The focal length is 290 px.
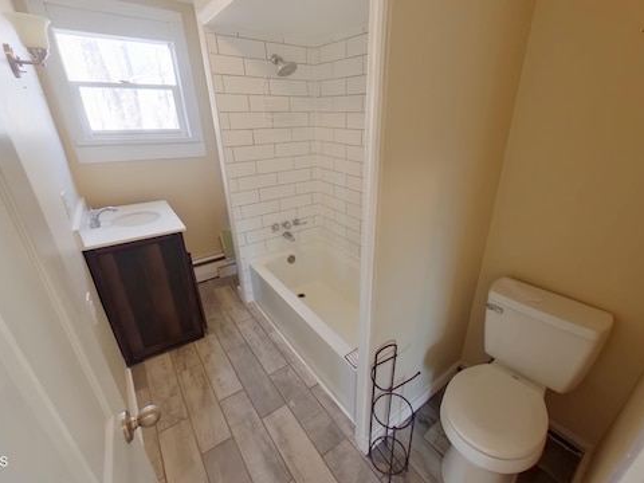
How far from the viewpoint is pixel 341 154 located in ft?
7.36

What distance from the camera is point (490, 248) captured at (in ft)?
4.75

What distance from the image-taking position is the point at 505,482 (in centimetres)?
113

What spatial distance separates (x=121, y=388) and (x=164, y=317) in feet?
1.63

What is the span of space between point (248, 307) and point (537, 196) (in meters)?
2.16

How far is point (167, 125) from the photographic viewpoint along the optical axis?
2.54 metres

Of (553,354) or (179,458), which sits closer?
(553,354)

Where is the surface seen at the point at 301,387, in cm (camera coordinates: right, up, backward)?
(-11, -87, -177)

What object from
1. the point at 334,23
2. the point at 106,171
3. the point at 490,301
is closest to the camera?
the point at 490,301

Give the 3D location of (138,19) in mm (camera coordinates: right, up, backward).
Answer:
(-1300, 1594, -2192)

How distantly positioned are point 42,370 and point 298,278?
7.37 feet

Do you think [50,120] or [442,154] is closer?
[442,154]

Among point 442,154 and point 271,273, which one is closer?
point 442,154

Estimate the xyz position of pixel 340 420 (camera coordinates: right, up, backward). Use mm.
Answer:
(105, -953, -1564)

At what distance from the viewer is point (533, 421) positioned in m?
1.07

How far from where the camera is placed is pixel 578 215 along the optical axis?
1.12 m

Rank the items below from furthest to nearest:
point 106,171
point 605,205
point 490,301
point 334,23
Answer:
point 106,171, point 334,23, point 490,301, point 605,205

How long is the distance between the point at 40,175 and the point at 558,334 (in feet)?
7.15

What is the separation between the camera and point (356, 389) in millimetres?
1430

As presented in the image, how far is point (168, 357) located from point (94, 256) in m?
0.81

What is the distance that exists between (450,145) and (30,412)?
122 cm

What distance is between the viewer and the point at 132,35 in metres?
2.20

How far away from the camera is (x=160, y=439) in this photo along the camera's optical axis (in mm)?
1533
